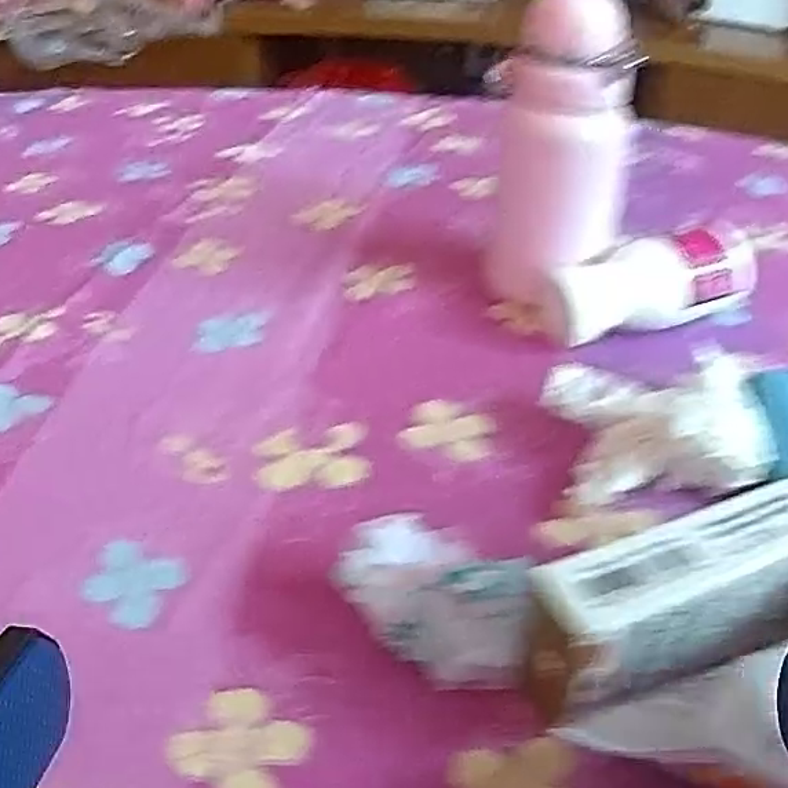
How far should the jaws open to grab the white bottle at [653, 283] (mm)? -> Approximately 47mm.
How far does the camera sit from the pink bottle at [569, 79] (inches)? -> Looks like 14.9in.
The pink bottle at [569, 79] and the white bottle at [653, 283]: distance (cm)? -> Roughly 10.9cm.
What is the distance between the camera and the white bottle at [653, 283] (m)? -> 0.409m or so.
